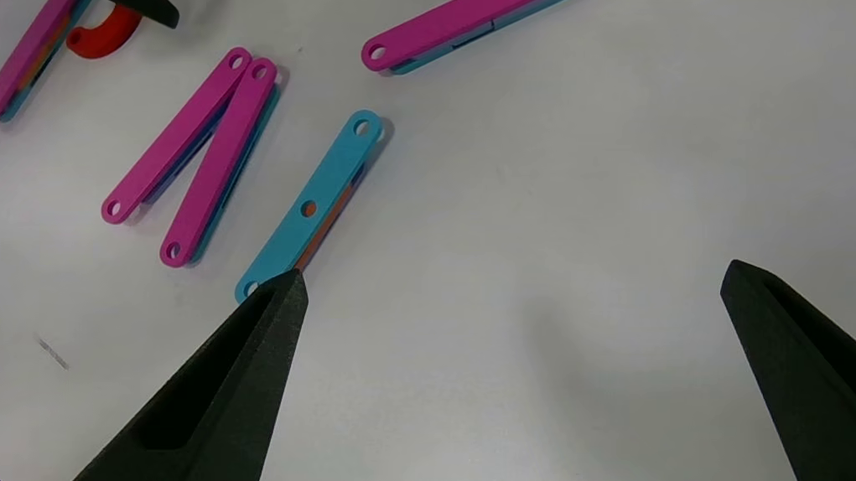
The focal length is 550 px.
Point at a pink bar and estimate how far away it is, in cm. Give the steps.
Position in the image: (239, 121)
Edge pixels: (170, 265), (268, 60)
Span in the image = √((268 - 170)² + (265 - 60)²) = 227 px
Physical span ≈ 12.8 cm
Distance from the camera = focal length · physical span / span in the image = 550 · 12.8 / 227 = 31.0 cm
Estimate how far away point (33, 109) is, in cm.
37.8
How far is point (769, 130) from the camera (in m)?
0.23
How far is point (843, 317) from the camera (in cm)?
21.1
